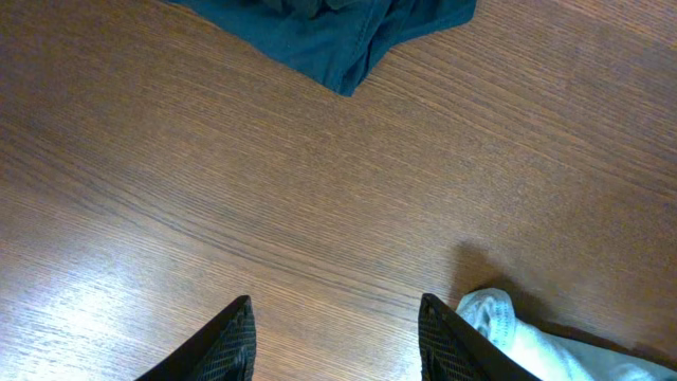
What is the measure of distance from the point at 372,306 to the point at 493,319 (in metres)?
0.094

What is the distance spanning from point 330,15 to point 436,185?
0.147 meters

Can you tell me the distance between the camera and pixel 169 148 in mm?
268

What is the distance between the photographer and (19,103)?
262 mm

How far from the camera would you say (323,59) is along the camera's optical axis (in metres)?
0.225

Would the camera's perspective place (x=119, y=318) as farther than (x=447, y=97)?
Yes

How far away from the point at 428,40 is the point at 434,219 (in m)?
0.138

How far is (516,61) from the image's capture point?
25.8 centimetres

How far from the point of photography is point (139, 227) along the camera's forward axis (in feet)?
0.917

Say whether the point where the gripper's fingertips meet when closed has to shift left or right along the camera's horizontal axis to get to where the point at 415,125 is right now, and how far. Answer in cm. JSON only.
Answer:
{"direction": "right", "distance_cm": 5.9}

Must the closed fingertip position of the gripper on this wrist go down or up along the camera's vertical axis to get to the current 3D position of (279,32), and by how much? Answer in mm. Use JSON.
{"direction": "up", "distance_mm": 132}

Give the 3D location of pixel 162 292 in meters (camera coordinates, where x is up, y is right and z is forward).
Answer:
(-0.086, -0.151, 0.289)

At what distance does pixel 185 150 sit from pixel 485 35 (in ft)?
0.803

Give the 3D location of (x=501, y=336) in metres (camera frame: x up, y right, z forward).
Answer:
(-0.104, 0.117, 0.246)

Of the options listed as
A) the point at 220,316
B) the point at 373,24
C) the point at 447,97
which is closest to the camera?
the point at 220,316

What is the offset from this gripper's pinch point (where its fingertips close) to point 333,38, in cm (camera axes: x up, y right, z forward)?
(13.0, -0.3, 12.1)

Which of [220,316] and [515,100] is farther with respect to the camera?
[515,100]

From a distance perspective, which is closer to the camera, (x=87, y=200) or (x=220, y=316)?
(x=220, y=316)

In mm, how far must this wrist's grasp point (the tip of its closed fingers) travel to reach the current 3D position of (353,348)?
228

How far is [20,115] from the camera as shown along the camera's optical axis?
26.4 cm

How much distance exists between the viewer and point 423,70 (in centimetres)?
25.9

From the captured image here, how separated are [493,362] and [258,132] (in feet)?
0.780

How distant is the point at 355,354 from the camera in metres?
0.299

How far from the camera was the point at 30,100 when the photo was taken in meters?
0.262

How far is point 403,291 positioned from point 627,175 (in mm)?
203

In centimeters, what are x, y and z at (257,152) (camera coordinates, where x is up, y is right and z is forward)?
(3.0, -6.5, 26.9)

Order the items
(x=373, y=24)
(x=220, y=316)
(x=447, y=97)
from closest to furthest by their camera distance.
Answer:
(x=220, y=316)
(x=373, y=24)
(x=447, y=97)
